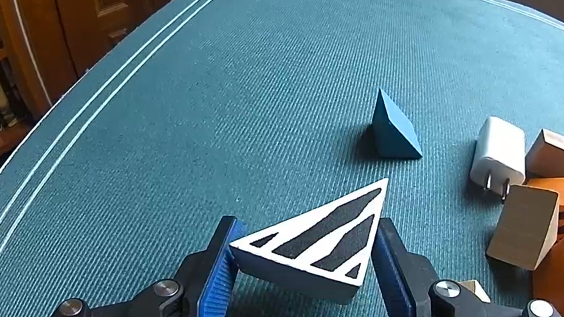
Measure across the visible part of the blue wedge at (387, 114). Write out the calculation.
Actual size ≈ 4.2 cm
Edge pixels: (380, 88), (401, 159)
Size in pixels = √((401 − 380)² + (159 − 88)²) = 74 px
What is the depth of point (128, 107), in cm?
19.9
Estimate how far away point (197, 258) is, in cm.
9.0
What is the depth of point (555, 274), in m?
0.111
